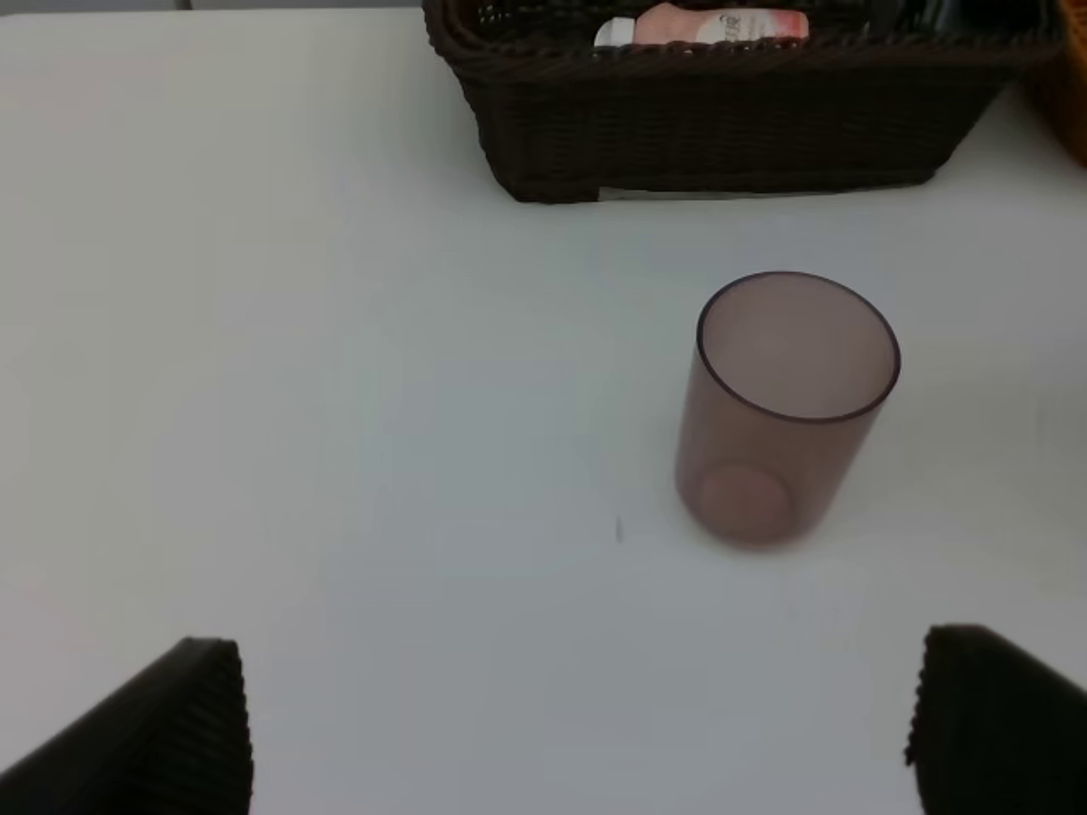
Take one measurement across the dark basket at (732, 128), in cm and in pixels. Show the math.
True size ~ 24.7 cm
Opposite edges: (467, 101), (989, 101)
Size in pixels = 989 - 467 = 522 px
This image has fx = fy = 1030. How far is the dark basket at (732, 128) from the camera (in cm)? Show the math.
Depth = focal length * true size / size in pixels = 1030 * 24.7 / 522 = 48.7 cm
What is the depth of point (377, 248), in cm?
50.5
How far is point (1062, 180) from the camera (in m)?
0.56
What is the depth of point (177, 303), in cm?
47.6
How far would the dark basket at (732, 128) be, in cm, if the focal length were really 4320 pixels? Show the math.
Depth = focal length * true size / size in pixels = 4320 * 24.7 / 522 = 204.4 cm
